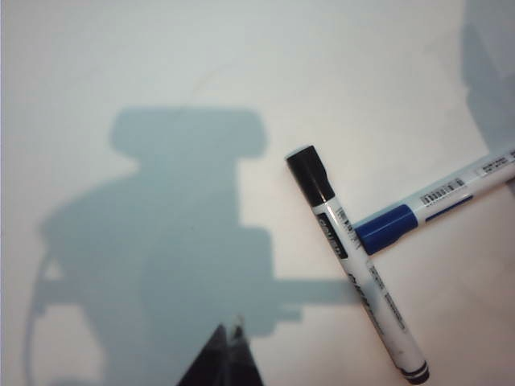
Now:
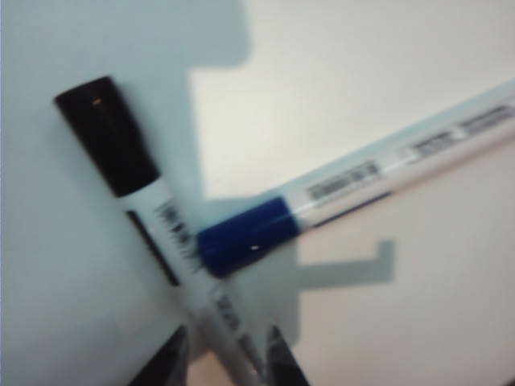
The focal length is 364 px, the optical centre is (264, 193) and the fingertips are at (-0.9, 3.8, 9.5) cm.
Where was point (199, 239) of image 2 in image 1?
[356, 231]
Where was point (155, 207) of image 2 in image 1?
[334, 211]
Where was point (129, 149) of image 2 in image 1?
[320, 181]
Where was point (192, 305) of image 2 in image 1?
[355, 269]
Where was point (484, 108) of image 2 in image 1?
out of view
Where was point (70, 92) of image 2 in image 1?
[295, 155]
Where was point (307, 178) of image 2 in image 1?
[418, 193]
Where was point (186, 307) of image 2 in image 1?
[351, 271]
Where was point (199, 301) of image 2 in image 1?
[359, 268]
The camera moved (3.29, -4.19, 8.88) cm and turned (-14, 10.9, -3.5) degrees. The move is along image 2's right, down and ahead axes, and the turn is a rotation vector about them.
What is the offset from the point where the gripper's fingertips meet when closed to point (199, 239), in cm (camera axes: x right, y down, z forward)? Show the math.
Match in image 1: (356, 231)
Lens distortion: small
With the camera's turn undone = (356, 231) rotated by (14, -10.9, 3.5) degrees = (285, 145)
Parallax in y = 145 - 239 = -94 px
Pixels from centre = 145 - 193 = -48 px
Depth = (focal length * move down - pixels from centre * move ahead) / parallax = (364 * (-4.19) - (-48) * 8.88) / (-94) = (-1525.16 - (-426.24)) / (-94) = -1098.92 / (-94) = 11.7 cm
Right of the camera = (x - centre x) * depth / focal length = (199 - 264) * 11.7 / 364 = -2.1 cm
Down from the camera = (y - centre y) * depth / focal length = (239 - 193) * 11.7 / 364 = 1.5 cm
From the fingertips = (right, down, depth) - fingertips = (-2.1, 1.5, 11.7) - (-0.9, 3.8, 9.5) = (-1.2, -2.3, 2.2) cm
Is that point where the fingertips would close? no
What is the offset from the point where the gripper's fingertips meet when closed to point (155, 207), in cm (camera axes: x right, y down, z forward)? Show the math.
Match in image 1: (334, 211)
Lens distortion: small
With the camera's turn undone = (334, 211) rotated by (14, -10.9, 3.5) degrees = (266, 124)
Parallax in x = 266 - 155 = 111 px
Pixels from centre = 266 - 264 = 2 px
Depth = (focal length * move right - pixels from centre * move ahead) / parallax = (364 * 3.29 - 2 * 8.88) / 111 = (1197.56 - 17.76) / 111 = 1179.8 / 111 = 10.6 cm
Right of the camera = (x - centre x) * depth / focal length = (155 - 264) * 10.6 / 364 = -3.2 cm
Down from the camera = (y - centre y) * depth / focal length = (207 - 193) * 10.6 / 364 = 0.4 cm
From the fingertips = (right, down, depth) - fingertips = (-3.2, 0.4, 10.6) - (-0.9, 3.8, 9.5) = (-2.3, -3.4, 1.1) cm
Is that point where the fingertips would close? no
